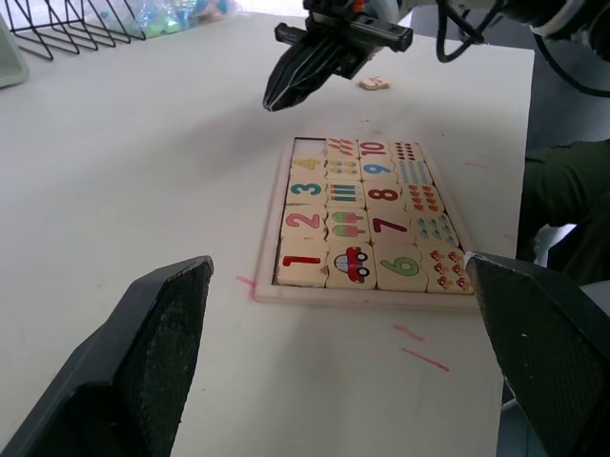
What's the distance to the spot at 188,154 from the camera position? 31.2 centimeters.
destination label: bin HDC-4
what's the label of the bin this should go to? HDC-4
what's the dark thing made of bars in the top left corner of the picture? a black wire rack or basket
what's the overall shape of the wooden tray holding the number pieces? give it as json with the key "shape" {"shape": "rectangle"}
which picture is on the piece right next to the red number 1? a red car
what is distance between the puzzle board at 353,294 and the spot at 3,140 32.6 centimeters.
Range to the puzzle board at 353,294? 19.7 centimeters.
